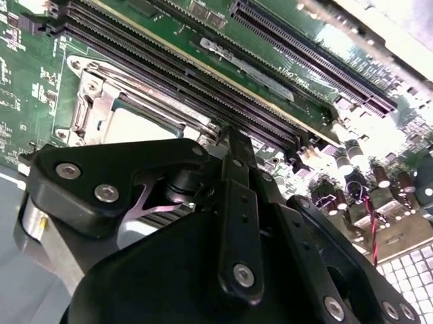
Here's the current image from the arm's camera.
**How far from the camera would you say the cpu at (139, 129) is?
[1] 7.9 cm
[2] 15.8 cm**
[2]

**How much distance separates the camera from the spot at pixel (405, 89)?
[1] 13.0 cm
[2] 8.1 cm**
[1]

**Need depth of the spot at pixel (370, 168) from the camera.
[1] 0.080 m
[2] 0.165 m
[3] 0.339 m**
[2]

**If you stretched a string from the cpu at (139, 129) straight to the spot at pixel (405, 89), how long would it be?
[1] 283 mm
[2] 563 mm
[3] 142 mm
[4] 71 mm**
[3]

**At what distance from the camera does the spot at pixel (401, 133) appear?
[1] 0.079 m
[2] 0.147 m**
[2]

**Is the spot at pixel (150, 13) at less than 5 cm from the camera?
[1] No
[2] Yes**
[1]

